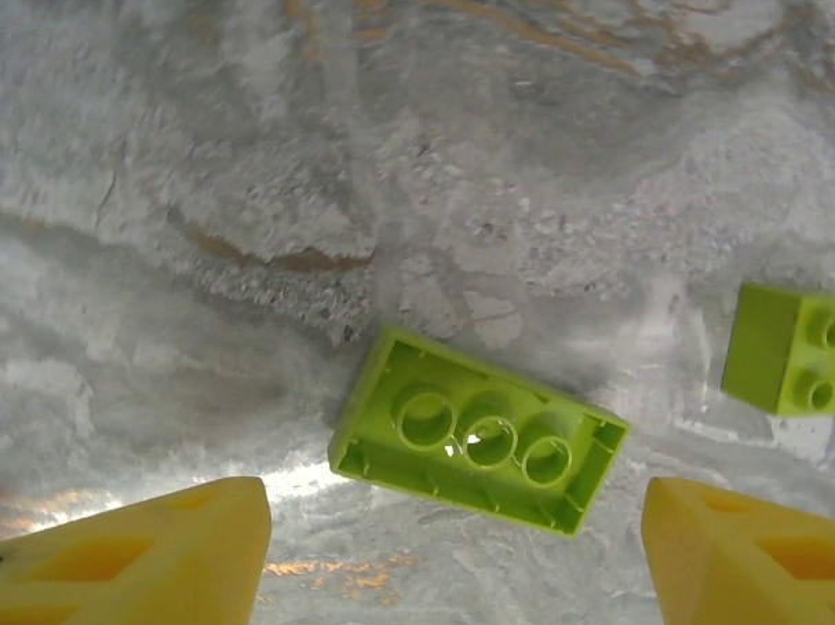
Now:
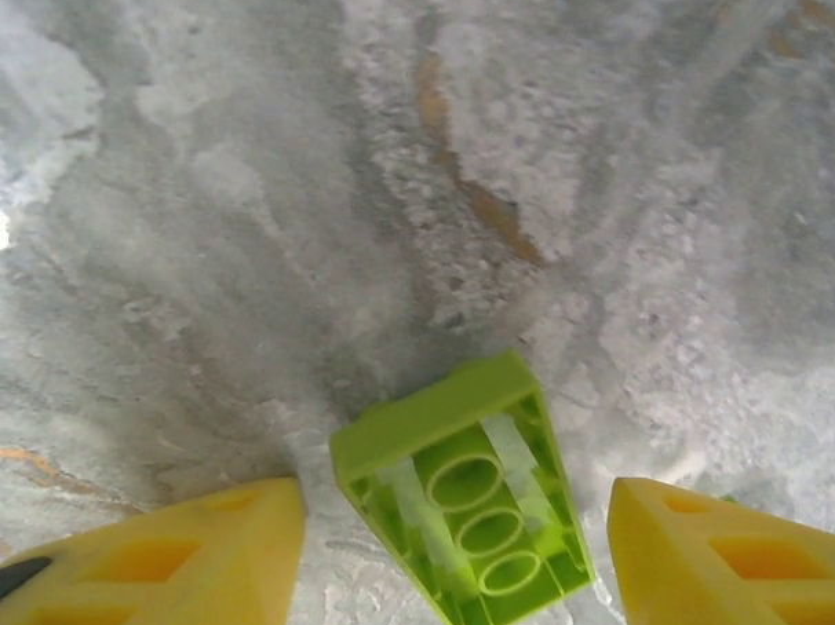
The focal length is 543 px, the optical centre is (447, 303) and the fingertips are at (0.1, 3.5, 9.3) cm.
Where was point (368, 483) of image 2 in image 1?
[364, 462]
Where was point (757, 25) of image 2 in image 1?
[344, 40]
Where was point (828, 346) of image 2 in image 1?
[679, 122]
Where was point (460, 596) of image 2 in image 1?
[547, 503]
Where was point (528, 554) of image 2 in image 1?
[540, 441]
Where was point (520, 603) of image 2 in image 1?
[590, 477]
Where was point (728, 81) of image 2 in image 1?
[363, 77]
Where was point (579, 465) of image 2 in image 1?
[556, 354]
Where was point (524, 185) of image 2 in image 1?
[304, 234]
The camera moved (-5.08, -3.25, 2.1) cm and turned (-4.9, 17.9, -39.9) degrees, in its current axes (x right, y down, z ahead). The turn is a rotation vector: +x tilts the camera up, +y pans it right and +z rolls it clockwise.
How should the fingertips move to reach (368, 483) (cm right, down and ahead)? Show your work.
In image 1: (364, 462)
Lens distortion: small
Without the rotation = (364, 462) rotated by (4.9, -17.9, 39.9) degrees = (112, 272)
Shift in x = 112 - 368 = -256 px
Pixels from centre = 112 - 447 = -335 px
Depth = (focal length * move right - pixels from centre * move ahead) / shift = (543 * (-5.08) - (-335) * 2.1) / (-256) = (-2758.44 - (-703.5)) / (-256) = -2054.94 / (-256) = 8.0 cm
Right of the camera = (x - centre x) * depth / focal length = (368 - 447) * 8.0 / 543 = -1.2 cm
Down from the camera = (y - centre y) * depth / focal length = (483 - 303) * 8.0 / 543 = 2.7 cm
From the fingertips = (right, down, depth) - fingertips = (-1.2, 2.7, 8.0) - (0.1, 3.5, 9.3) = (-1.3, -0.8, -1.3) cm
If I closed now, would that point be between the fingertips? maybe
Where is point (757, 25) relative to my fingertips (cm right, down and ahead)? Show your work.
In image 1: (344, 40)
Lens distortion: small
Without the rotation = (344, 40) rotated by (4.9, -17.9, 39.9) degrees = (399, -99)
Shift in x = 399 - 757 = -358 px
Pixels from centre = 399 - 447 = -48 px
Depth = (focal length * move right - pixels from centre * move ahead) / shift = (543 * (-5.08) - (-48) * 2.1) / (-358) = (-2758.44 - (-100.8)) / (-358) = -2657.64 / (-358) = 7.4 cm
Right of the camera = (x - centre x) * depth / focal length = (757 - 447) * 7.4 / 543 = 4.2 cm
Down from the camera = (y - centre y) * depth / focal length = (25 - 303) * 7.4 / 543 = -3.8 cm
From the fingertips = (right, down, depth) - fingertips = (4.2, -3.8, 7.4) - (0.1, 3.5, 9.3) = (4.1, -7.3, -1.9) cm
If I closed now, would that point be between the fingertips? no
